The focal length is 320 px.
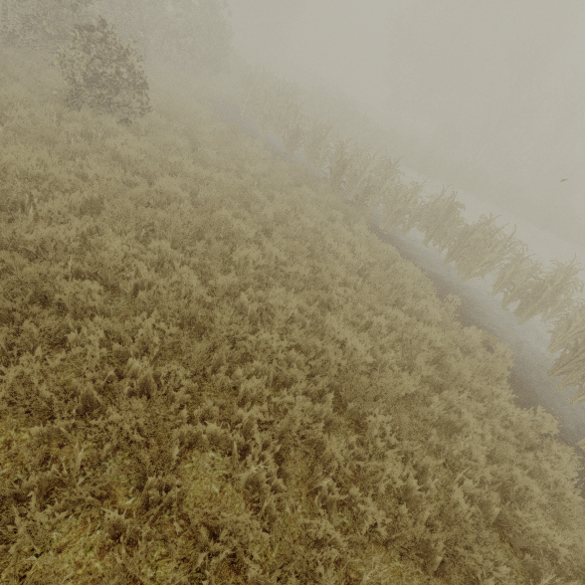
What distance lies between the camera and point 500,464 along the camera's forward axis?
4.82m

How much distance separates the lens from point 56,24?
10950 mm

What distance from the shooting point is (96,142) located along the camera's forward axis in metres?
7.83

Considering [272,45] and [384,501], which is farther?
[272,45]

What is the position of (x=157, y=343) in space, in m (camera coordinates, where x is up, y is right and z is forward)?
(-0.64, -1.68, 3.98)

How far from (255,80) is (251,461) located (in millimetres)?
19229

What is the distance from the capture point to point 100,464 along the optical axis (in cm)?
327

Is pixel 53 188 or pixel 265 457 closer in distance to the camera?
pixel 265 457

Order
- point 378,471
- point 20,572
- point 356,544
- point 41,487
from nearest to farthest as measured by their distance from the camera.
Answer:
point 20,572, point 41,487, point 356,544, point 378,471

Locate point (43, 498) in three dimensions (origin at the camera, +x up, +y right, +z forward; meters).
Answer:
(-1.90, -2.29, 2.92)

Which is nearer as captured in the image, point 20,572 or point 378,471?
point 20,572

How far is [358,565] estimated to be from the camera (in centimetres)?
335

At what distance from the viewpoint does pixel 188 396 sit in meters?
3.96

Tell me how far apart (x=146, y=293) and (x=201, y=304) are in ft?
2.69

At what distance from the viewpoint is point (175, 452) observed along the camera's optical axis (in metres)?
3.32

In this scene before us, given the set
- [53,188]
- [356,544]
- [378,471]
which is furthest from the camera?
[53,188]

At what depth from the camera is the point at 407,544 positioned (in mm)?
3347

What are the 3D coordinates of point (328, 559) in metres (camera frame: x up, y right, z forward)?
(-2.68, 0.37, 3.16)

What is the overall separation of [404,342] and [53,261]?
627 centimetres

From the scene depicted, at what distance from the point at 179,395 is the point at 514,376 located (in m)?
7.26

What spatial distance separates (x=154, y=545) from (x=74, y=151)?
8.03 metres
